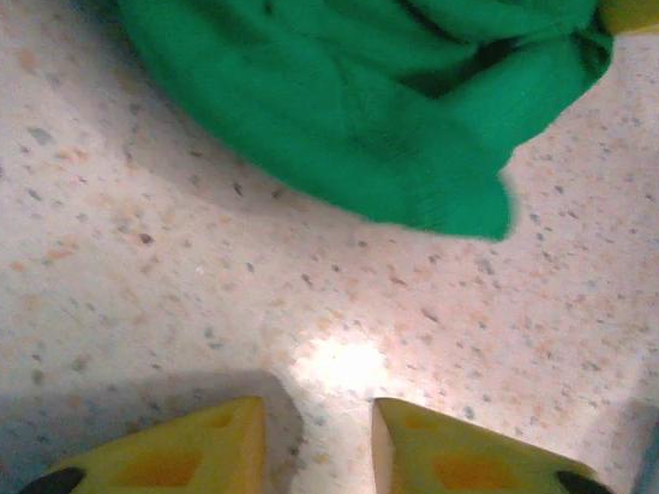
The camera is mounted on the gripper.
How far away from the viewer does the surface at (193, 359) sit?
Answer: The estimated depth of the surface at (193, 359) from the camera is 9cm.
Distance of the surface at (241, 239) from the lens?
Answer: Looking through the camera, the surface at (241, 239) is about 10cm away.
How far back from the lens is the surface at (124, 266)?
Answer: As far as I can tell, the surface at (124, 266) is 9cm from the camera.
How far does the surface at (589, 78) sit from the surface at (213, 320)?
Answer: A straight line from the surface at (213, 320) to the surface at (589, 78) would be 14cm long.
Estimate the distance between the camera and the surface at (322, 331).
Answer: The camera is separated from the surface at (322, 331) by 11cm.
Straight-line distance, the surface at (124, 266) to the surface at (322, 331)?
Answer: Taking depth into account, the surface at (124, 266) and the surface at (322, 331) are 4cm apart.
